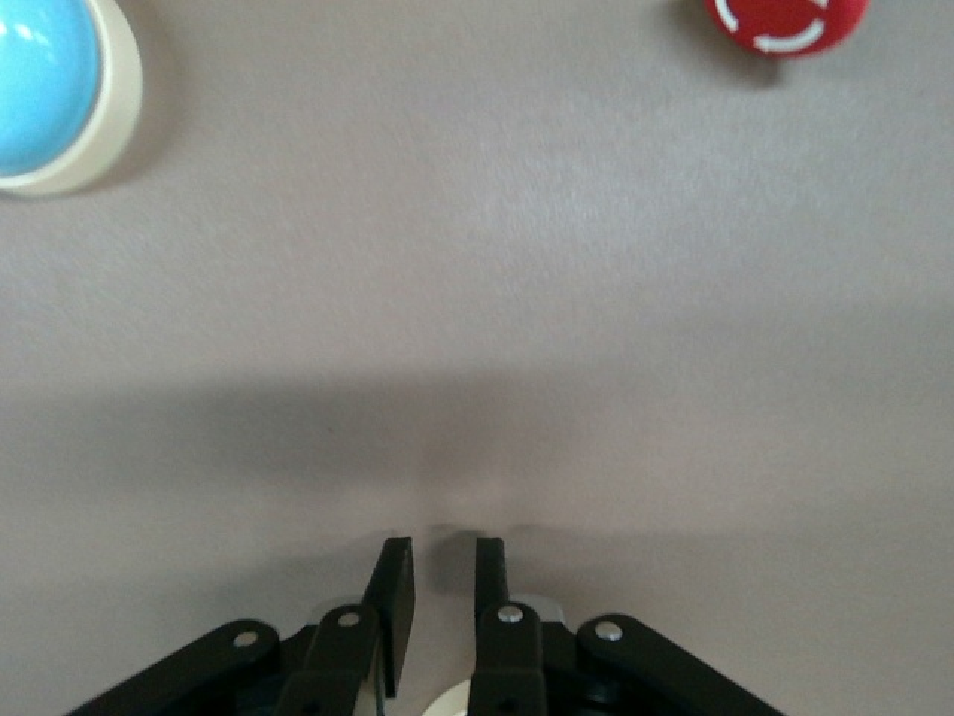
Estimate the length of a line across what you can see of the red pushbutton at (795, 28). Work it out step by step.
Physical size ~ 3.0 cm
Edge pixels: (722, 28), (856, 28)
Size in the image = 856 - 722 = 134 px
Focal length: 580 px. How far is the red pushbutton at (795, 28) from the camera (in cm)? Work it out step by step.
Depth = focal length * physical size / size in the image = 580 * 3.0 / 134 = 13.0 cm
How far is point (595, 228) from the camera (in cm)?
15.9
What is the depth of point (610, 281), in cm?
16.0
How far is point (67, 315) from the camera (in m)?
0.164
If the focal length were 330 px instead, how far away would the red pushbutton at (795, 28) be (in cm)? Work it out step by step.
Depth = focal length * physical size / size in the image = 330 * 3.0 / 134 = 7.4 cm
